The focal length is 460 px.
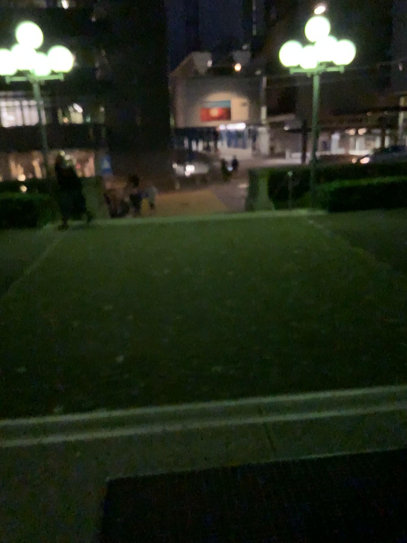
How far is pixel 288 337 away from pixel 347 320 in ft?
2.44

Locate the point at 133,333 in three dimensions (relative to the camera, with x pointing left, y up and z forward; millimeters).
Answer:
(698, -682, 4648)

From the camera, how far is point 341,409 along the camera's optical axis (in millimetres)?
2572

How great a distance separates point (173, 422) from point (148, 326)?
233 cm

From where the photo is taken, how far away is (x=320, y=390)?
3410 mm

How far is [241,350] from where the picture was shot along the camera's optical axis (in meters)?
4.20

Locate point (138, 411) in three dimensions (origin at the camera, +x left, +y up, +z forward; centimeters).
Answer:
(38, -85, 266)

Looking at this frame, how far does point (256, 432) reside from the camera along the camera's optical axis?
2.38 m

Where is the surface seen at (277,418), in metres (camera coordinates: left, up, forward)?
(-0.41, -0.83, 2.51)

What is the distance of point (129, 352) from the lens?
167 inches

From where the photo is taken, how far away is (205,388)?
3.57 metres

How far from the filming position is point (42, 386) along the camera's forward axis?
145 inches

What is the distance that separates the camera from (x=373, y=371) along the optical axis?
3.66m

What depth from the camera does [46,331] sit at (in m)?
4.72
